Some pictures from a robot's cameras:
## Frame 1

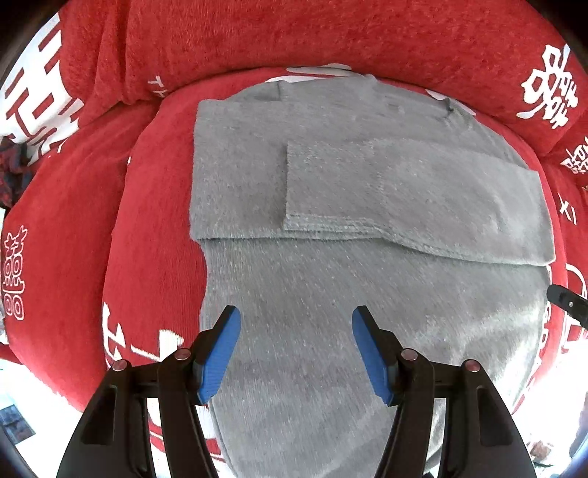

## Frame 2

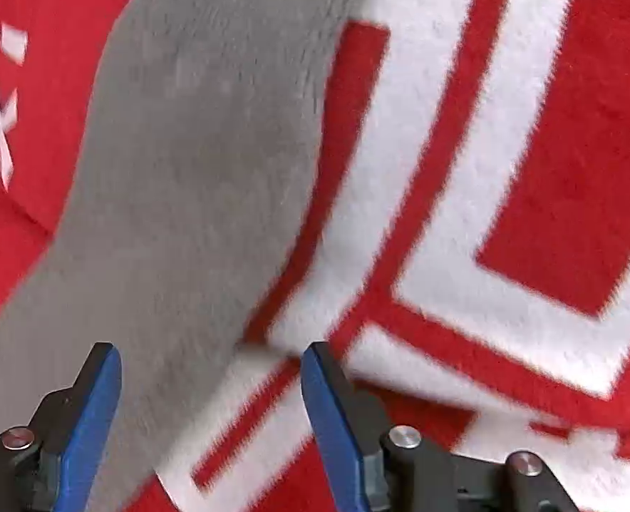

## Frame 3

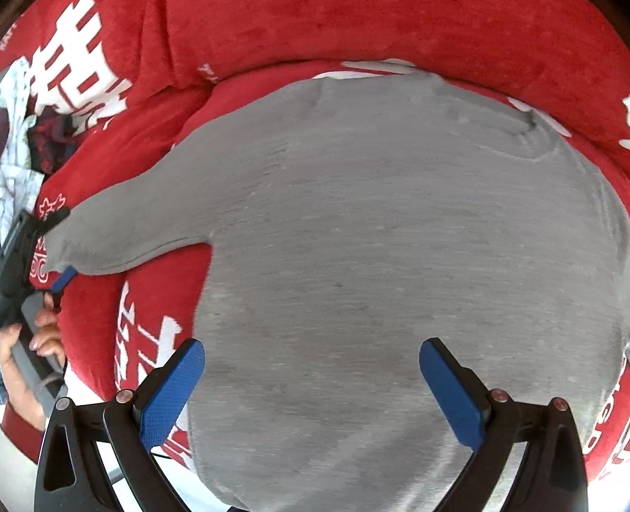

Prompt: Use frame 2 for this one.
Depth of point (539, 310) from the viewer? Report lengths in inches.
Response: 4.1 inches from the camera.

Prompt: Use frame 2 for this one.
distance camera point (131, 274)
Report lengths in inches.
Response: 6.0 inches from the camera.

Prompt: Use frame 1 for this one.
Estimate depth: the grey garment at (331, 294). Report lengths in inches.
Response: 6.2 inches.

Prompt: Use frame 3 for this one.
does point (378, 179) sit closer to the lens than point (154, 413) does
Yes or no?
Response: No

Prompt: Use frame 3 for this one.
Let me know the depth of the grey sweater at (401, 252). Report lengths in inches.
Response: Depth: 6.5 inches.

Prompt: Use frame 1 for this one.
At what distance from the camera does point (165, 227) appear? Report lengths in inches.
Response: I'd estimate 7.2 inches.

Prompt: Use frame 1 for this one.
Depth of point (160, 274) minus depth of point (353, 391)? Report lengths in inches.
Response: Point (160, 274) is farther by 1.2 inches.

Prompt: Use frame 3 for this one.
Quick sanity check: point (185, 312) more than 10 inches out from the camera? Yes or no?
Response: No

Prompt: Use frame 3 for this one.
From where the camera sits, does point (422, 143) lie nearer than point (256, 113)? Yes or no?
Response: Yes

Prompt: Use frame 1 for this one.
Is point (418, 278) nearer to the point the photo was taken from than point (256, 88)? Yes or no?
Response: Yes

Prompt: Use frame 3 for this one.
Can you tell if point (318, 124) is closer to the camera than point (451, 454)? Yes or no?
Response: No

